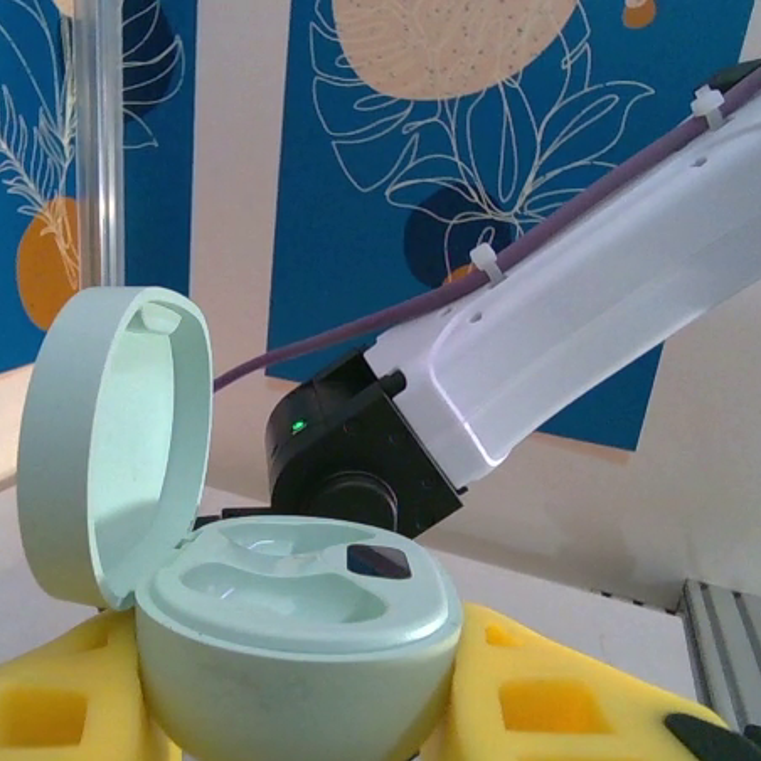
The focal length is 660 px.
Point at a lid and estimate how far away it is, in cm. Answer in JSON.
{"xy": [113, 441], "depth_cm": 9.4}
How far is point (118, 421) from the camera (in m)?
0.10
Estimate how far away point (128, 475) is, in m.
0.10
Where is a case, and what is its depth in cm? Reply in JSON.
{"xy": [298, 647], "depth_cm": 6.6}
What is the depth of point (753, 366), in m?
0.60
